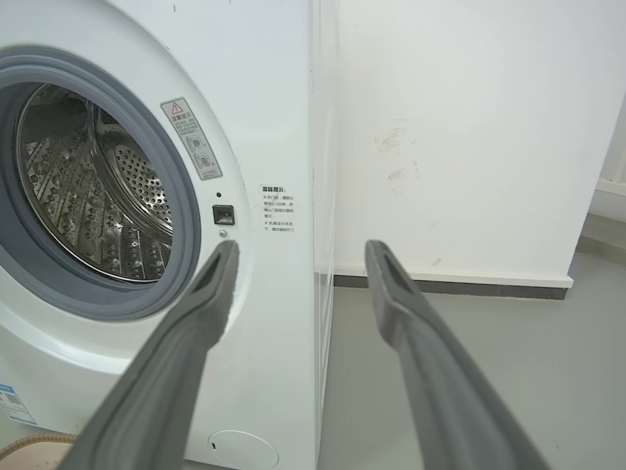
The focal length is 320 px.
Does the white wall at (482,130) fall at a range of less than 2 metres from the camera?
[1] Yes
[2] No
1
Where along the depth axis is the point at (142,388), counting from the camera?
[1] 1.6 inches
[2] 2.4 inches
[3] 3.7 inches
2
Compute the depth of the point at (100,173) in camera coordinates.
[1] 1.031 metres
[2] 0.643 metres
2
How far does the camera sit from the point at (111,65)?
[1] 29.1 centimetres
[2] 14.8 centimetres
1
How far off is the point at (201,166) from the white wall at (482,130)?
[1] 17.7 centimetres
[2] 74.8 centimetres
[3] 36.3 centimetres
2
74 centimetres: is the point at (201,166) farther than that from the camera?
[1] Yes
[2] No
2
